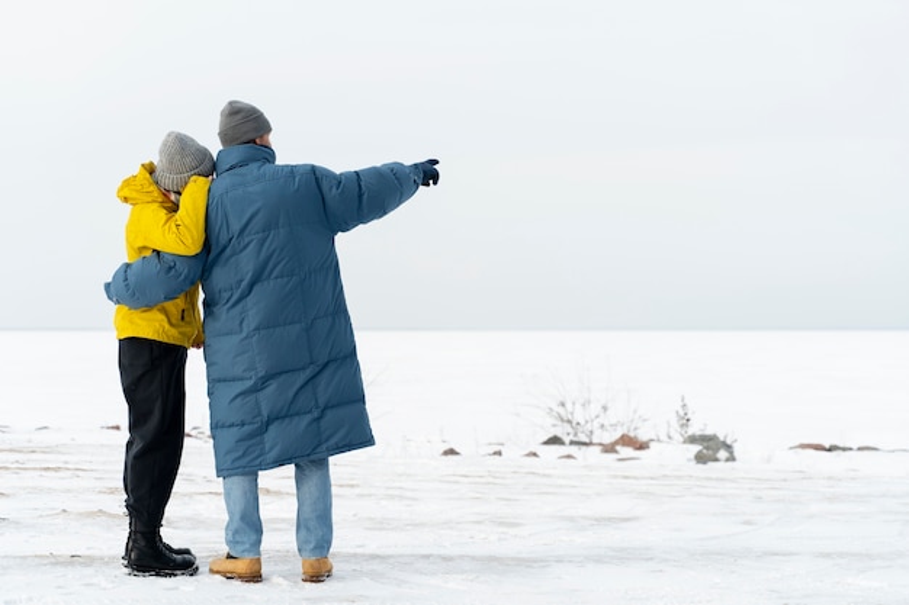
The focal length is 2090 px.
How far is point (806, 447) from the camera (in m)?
20.574
